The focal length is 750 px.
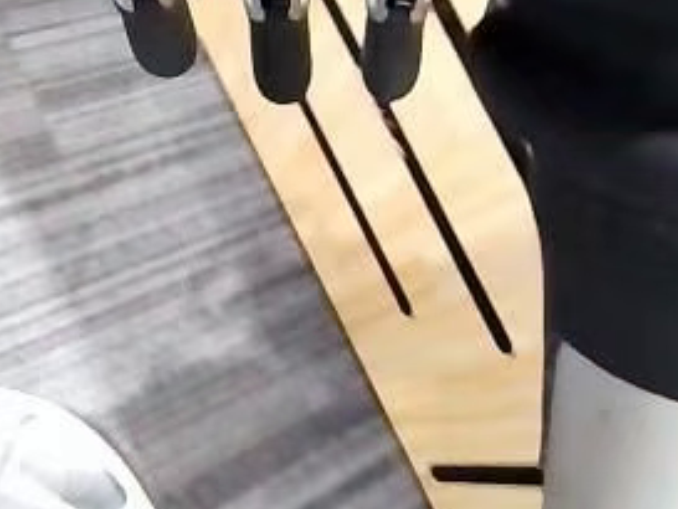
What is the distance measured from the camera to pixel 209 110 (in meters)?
0.733

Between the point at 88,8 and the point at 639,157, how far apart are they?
0.741 m

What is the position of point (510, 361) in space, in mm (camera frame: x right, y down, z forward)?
(125, 78, 542)

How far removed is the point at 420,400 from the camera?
65.6cm

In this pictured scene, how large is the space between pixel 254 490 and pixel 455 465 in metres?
0.175

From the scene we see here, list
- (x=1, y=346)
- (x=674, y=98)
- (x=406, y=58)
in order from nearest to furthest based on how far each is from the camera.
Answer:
1. (x=674, y=98)
2. (x=406, y=58)
3. (x=1, y=346)

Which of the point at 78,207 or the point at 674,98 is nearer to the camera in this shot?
the point at 674,98

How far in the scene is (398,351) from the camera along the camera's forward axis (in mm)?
665

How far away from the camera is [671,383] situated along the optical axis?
0.072 metres

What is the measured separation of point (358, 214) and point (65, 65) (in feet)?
0.995

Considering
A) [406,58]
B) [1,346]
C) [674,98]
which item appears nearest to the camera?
[674,98]

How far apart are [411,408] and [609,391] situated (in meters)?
0.612

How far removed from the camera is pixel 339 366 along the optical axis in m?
0.704

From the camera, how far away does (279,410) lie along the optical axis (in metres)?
0.673

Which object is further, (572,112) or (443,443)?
(443,443)

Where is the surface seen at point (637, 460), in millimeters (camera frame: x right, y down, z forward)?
(31, 22, 78)

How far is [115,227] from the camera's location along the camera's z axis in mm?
671

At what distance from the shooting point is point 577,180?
0.067 m

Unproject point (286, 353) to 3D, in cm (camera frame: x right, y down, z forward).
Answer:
(-4.8, 9.2, 69.1)

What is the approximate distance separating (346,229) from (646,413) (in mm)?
589

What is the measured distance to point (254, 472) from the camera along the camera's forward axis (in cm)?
64.9
